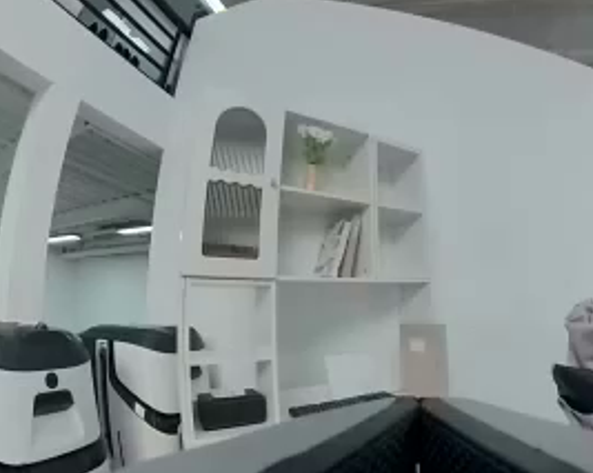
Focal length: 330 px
The distance between the lens and pixel <134, 434> is 144 centimetres.
From the camera, pixel <243, 29> is more distant than pixel <354, 101> by 68 centimetres.
Pixel <405, 158> is at a depth of 150 centimetres.
Seen from the camera, pixel <585, 178> lies at a depth of 120 centimetres.
The estimated depth of pixel <427, 280> from the camera is 134 centimetres.
Relative to the camera, pixel <372, 238> sits at a depth of 130 centimetres.
The estimated distance from pixel <134, 434> to pixel <243, 29> is 272 centimetres.
The real-world distance between pixel <354, 101> and pixel <585, 178> is approximately 131 centimetres.
